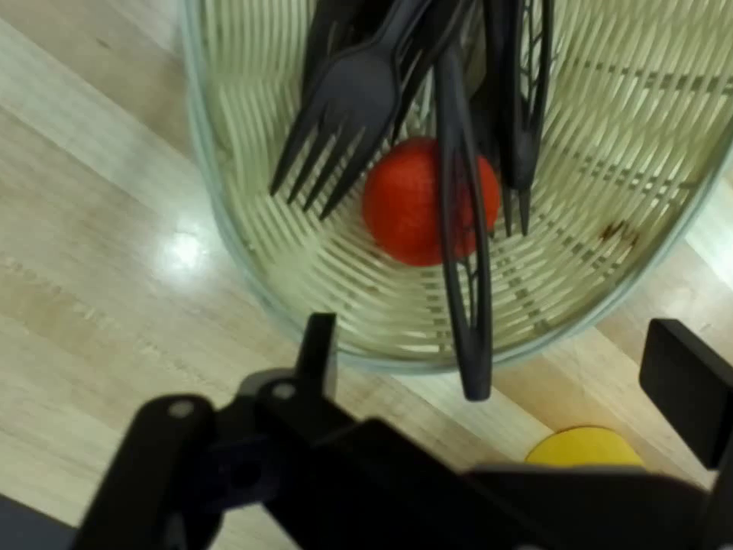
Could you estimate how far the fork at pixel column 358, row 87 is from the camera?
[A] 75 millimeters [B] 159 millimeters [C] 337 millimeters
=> B
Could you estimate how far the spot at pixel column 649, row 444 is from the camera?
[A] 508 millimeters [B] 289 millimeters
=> B
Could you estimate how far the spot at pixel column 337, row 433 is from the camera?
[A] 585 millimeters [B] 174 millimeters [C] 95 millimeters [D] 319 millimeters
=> C
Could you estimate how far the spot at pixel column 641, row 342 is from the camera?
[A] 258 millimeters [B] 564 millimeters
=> A
